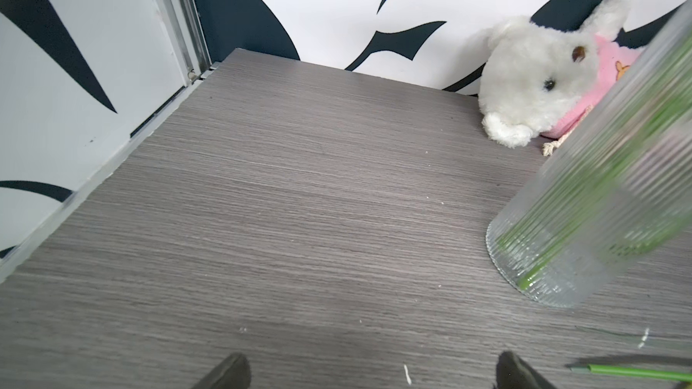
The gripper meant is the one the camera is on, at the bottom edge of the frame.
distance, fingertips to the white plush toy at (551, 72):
13.5 in
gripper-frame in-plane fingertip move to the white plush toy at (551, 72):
right: 7.9 in, up: 3.8 in
